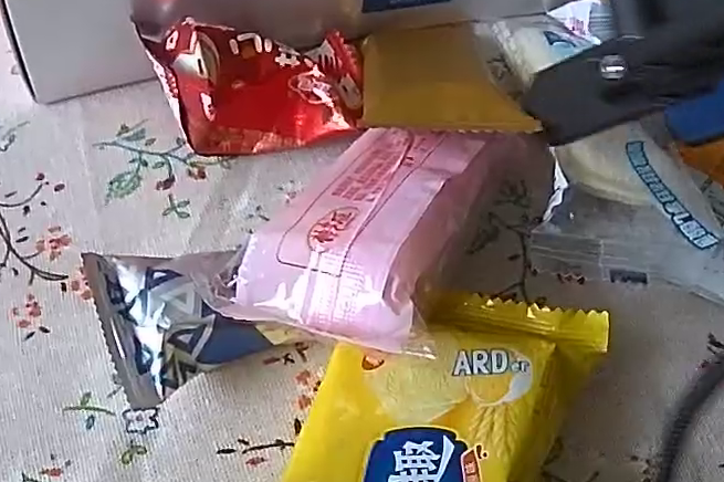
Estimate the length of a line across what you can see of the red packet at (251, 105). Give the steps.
Actual span ≈ 3.5 cm
Edge pixels: (249, 154), (255, 33)
Span in the image = √((255 - 249)² + (154 - 33)²) = 121 px
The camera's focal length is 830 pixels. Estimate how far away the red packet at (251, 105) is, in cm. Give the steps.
Depth = focal length · actual span / span in the image = 830 · 3.5 / 121 = 24.0 cm
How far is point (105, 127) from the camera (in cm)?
23.8
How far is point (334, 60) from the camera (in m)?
0.238
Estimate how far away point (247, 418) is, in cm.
19.2
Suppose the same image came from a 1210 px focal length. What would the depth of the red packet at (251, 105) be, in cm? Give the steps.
Depth = focal length · actual span / span in the image = 1210 · 3.5 / 121 = 35.0 cm
